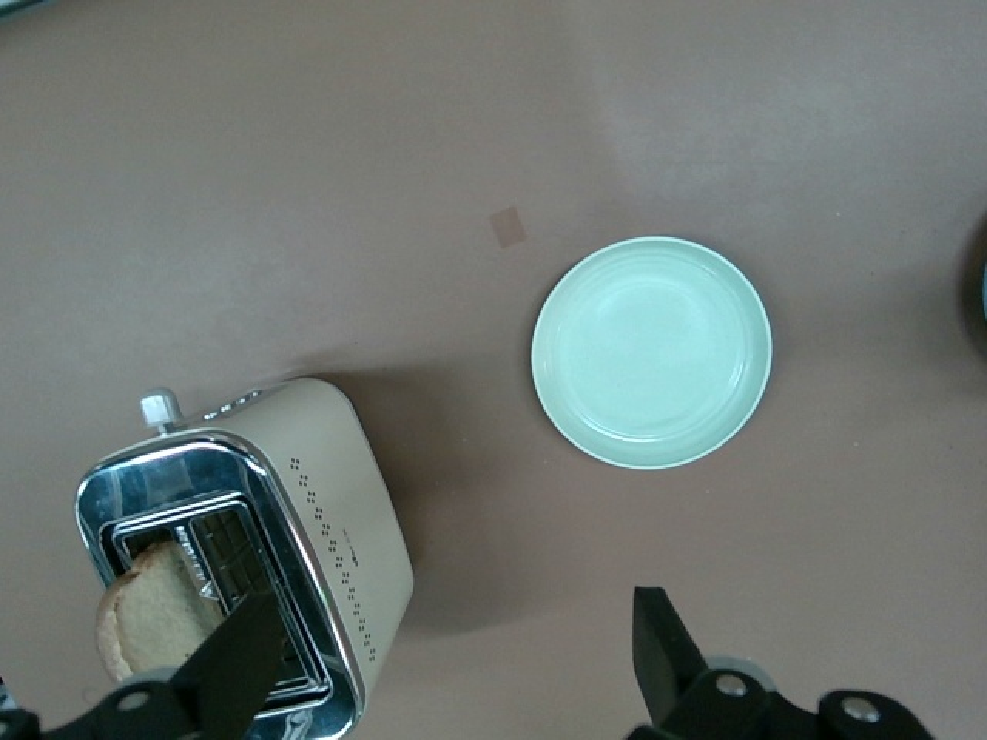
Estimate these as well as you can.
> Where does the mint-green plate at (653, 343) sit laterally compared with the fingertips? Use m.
right by 0.143 m
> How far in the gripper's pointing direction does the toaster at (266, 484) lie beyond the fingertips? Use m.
approx. 0.218 m
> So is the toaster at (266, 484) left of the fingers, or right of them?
left
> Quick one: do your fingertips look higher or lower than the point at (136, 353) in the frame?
lower
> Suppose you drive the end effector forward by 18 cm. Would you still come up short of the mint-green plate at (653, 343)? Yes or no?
yes
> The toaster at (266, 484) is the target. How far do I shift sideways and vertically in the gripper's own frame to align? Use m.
left by 0.140 m; down by 0.027 m
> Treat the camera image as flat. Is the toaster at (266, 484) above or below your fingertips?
above
